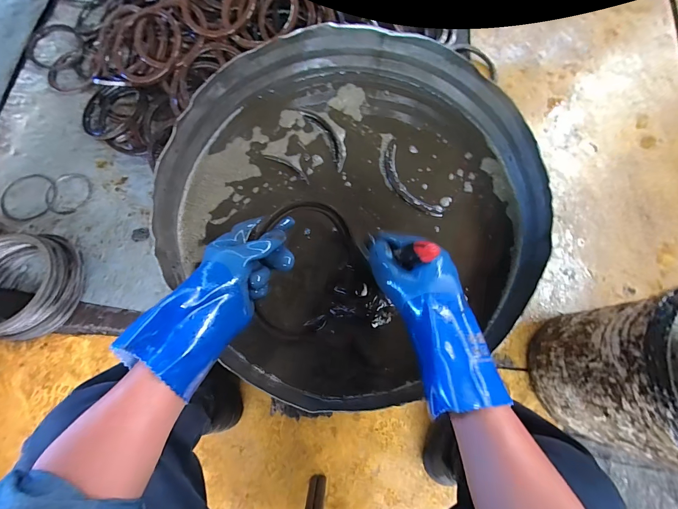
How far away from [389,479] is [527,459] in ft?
1.69

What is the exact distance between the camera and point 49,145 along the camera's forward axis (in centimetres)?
88.8

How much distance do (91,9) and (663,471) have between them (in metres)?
1.90

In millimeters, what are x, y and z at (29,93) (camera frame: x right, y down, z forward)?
(-860, -448, 918)

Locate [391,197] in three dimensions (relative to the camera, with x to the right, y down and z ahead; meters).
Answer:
(0.087, -0.095, 0.545)

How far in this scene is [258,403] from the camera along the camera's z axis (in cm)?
72.8

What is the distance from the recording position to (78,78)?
0.96m

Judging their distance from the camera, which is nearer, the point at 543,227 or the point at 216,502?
the point at 543,227

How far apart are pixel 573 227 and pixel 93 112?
4.268 ft

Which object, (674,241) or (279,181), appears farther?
(674,241)

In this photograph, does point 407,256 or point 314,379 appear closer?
point 407,256

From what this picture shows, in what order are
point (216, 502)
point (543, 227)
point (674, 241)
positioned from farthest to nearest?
point (674, 241) → point (216, 502) → point (543, 227)

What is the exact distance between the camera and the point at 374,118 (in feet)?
1.94

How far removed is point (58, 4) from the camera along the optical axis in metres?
1.05

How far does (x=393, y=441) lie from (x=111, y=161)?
3.261ft

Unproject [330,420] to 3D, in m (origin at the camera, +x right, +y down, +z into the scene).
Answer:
(-0.018, 0.364, 0.723)

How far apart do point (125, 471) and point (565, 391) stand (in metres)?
0.70

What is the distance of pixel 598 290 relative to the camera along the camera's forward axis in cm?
78.4

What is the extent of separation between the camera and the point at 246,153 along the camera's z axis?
0.56 meters

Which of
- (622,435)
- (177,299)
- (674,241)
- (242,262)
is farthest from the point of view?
(674,241)

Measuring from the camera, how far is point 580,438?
0.69 m

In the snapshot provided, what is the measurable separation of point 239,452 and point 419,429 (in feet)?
1.28

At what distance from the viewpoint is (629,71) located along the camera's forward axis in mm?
1008
